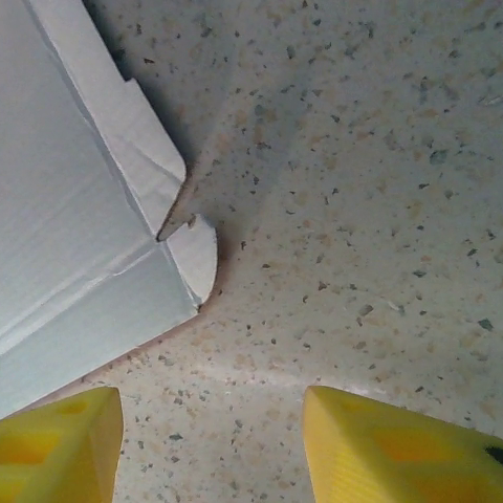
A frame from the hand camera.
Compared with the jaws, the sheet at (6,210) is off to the left.
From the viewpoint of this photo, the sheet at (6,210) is 17.1cm away.
